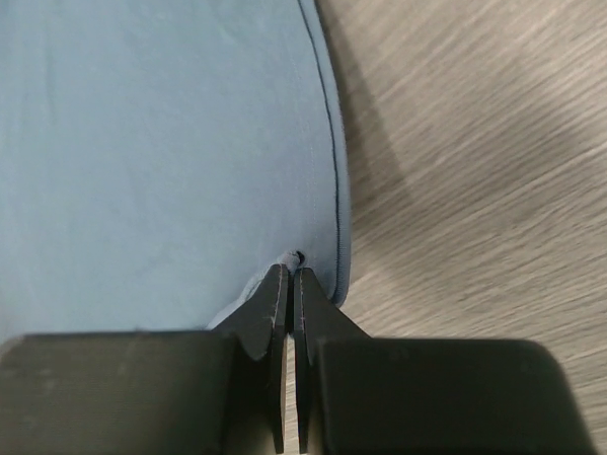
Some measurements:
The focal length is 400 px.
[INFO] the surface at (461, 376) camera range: 0.033 m
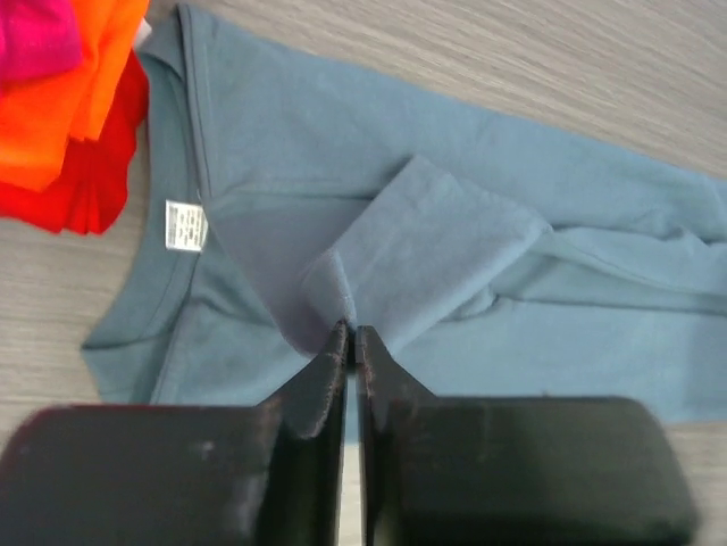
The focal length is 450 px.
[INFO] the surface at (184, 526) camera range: 0.028 m
